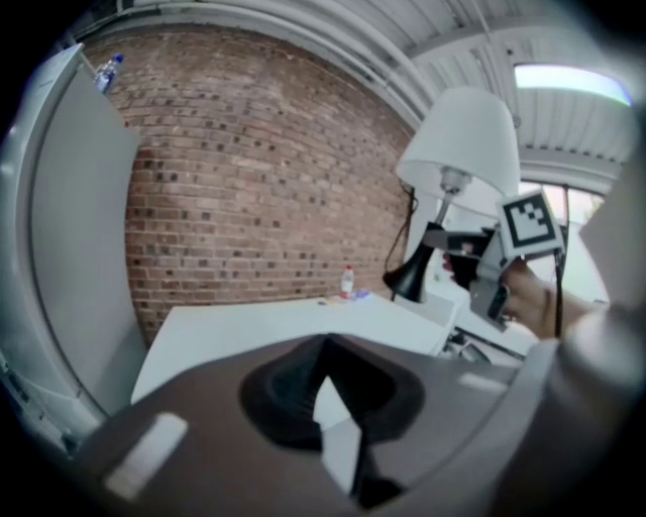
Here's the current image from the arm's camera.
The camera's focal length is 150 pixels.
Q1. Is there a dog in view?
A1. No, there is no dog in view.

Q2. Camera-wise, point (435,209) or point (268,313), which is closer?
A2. Point (268,313)

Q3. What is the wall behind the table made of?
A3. Brick

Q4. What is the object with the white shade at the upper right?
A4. A lamp

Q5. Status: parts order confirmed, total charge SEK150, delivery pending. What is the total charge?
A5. SEK150

